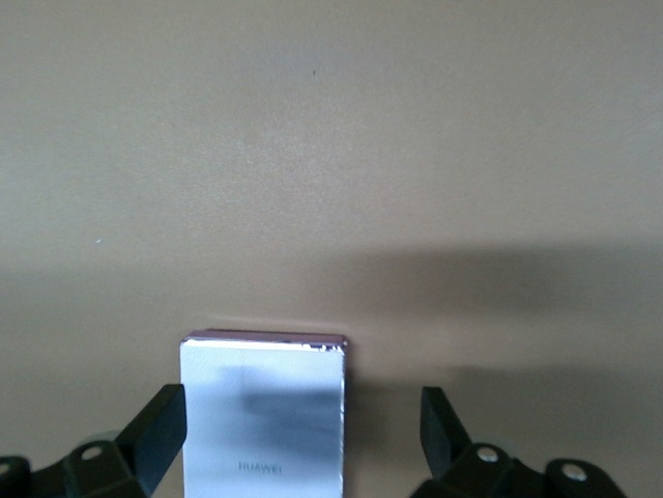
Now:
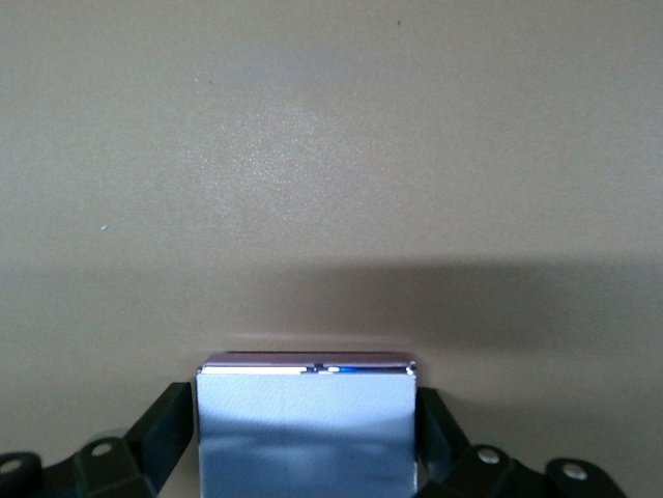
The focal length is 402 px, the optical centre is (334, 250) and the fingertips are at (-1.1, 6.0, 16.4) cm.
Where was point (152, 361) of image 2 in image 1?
[142, 343]
